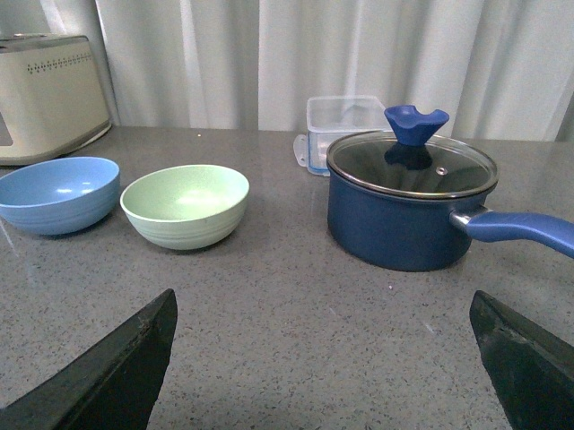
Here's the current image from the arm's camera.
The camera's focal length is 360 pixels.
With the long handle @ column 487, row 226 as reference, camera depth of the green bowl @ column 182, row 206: farther.
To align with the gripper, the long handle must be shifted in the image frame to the left.
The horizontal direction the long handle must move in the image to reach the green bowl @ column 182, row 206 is left.
